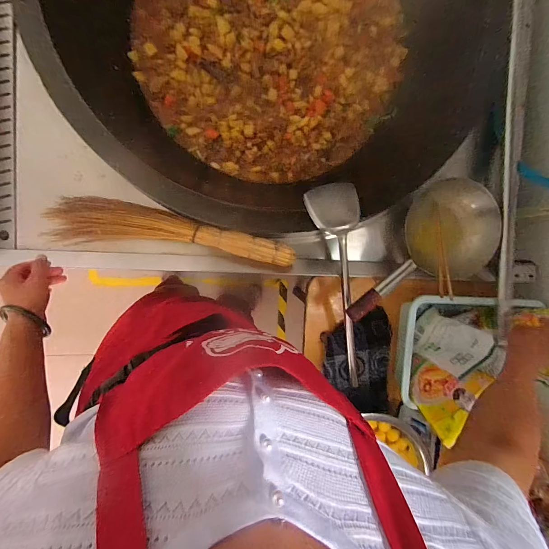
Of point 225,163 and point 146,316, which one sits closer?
point 146,316

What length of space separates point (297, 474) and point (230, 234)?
19.71 inches

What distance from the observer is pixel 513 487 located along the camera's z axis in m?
0.31

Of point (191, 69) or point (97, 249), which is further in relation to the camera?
point (191, 69)

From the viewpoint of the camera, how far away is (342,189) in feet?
2.12

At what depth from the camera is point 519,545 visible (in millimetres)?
243

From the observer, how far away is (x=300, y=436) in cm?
24.5

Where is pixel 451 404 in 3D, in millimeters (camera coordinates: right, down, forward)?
(381, 280, 640)

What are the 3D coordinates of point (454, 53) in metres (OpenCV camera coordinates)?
(0.475, -0.580, 0.784)

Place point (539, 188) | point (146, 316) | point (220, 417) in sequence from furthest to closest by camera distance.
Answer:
1. point (539, 188)
2. point (146, 316)
3. point (220, 417)

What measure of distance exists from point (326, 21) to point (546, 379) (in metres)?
1.09

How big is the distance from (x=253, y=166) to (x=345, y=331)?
20.27 inches

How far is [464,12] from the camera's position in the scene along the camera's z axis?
762 mm

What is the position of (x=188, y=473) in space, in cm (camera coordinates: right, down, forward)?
(-5.8, 13.5, 20.2)

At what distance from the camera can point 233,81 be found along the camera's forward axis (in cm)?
81.1

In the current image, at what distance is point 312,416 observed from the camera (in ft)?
0.86

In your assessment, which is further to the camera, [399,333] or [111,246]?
[399,333]

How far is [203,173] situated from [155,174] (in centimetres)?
20.2

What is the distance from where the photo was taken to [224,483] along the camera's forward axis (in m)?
0.20

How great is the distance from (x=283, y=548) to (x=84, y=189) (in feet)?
2.43

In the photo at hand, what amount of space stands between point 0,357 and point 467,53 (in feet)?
3.73

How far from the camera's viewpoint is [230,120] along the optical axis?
82.7cm

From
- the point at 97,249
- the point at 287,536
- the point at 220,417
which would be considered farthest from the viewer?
the point at 97,249
